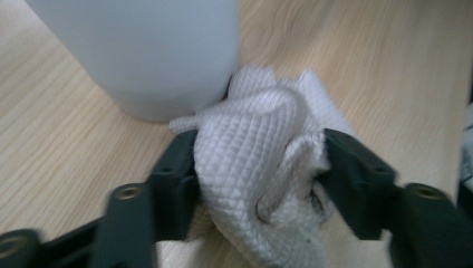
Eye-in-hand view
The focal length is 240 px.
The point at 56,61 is 0.0 cm above the tabletop.
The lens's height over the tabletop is 12.3 cm.
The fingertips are 1.7 cm off the tabletop.
